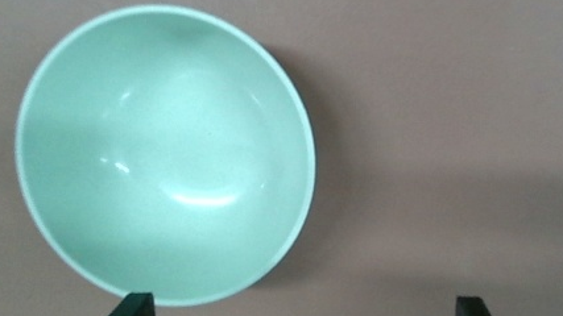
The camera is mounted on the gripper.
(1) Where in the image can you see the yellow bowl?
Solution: not found
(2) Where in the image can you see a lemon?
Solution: not in the image
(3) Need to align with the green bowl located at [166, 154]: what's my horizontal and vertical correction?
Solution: left: 0.084 m; up: 0.029 m
